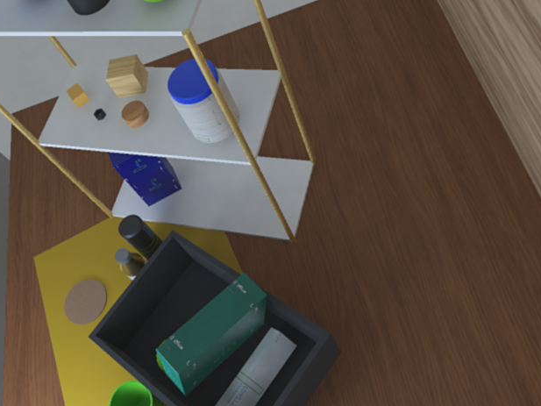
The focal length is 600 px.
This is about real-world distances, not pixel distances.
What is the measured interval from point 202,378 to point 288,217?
385mm

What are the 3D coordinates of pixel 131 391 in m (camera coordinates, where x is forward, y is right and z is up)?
(1.122, -0.262, -0.358)

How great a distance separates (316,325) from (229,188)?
42.7 centimetres

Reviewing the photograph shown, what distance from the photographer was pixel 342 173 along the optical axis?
1.29 metres

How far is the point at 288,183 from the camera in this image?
4.266 feet

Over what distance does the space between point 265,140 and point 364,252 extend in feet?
1.19

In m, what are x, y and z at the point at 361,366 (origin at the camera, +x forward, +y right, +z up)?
(1.091, 0.163, -0.293)

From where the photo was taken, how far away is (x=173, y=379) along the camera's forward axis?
102.4cm

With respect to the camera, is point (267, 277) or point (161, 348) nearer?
point (161, 348)

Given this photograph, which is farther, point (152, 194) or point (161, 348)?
point (152, 194)

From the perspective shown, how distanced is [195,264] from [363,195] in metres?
0.38

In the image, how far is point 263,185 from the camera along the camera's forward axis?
1.03m

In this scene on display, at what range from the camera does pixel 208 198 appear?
1334 mm

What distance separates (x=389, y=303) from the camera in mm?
1132

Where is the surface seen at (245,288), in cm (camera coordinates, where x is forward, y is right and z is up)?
(98.9, -4.2, -14.0)

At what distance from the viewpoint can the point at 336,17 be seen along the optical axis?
4.932ft

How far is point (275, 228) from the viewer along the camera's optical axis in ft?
4.12

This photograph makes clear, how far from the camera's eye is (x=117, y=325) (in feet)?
3.81

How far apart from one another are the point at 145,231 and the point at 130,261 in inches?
2.91

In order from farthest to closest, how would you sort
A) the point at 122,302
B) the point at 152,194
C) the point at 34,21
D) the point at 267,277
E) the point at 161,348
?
1. the point at 152,194
2. the point at 267,277
3. the point at 122,302
4. the point at 161,348
5. the point at 34,21

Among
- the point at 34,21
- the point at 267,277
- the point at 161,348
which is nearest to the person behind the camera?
the point at 34,21

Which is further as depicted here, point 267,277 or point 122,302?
point 267,277

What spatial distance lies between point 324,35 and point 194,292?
707mm
